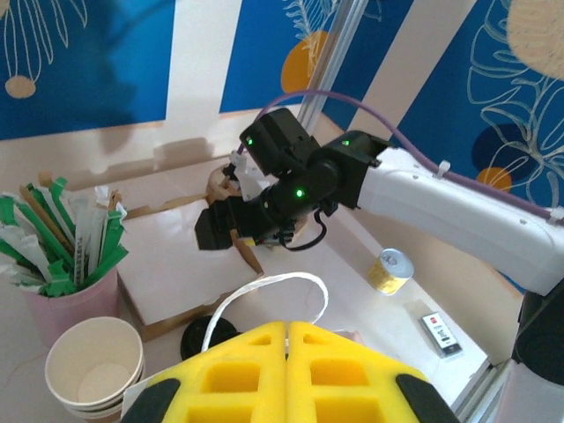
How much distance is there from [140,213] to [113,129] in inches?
6.52

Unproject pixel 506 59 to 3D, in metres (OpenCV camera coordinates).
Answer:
(0.385, -0.261, 0.591)

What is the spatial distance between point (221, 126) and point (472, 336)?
74.0cm

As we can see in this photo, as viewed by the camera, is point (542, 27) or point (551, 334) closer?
point (551, 334)

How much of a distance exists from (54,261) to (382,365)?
0.454 meters

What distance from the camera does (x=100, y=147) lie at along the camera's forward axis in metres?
0.650

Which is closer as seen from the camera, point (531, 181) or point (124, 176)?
point (531, 181)

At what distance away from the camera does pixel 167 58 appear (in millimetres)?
606

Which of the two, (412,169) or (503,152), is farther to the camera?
(503,152)

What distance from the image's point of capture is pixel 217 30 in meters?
0.624

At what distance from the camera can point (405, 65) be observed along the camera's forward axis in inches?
28.55

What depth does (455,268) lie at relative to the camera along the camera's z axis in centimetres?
75.5

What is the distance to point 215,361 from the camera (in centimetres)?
7.0

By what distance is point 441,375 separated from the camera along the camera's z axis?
24.89 inches

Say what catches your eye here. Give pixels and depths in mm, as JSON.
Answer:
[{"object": "white tray", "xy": [172, 265], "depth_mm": 587}]

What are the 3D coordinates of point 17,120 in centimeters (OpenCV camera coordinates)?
(-40.7, -13.9, 52.6)

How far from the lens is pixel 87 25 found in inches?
19.47

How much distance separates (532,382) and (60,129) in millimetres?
722
